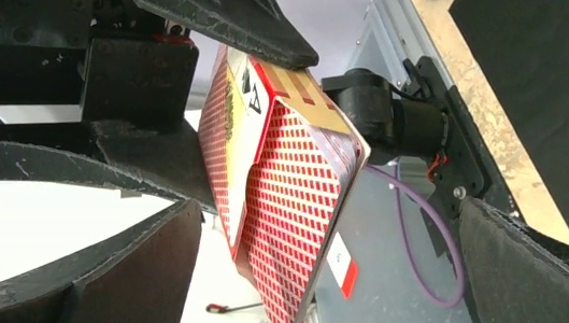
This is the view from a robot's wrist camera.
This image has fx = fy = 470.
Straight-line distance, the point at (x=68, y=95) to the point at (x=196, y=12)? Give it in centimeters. 9.6
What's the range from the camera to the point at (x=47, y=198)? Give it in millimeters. 2679
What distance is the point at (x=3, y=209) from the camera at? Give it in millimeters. 2608
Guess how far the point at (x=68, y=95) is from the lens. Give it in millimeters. 220
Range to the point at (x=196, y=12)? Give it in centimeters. 15.5
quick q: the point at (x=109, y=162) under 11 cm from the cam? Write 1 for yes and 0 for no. 0
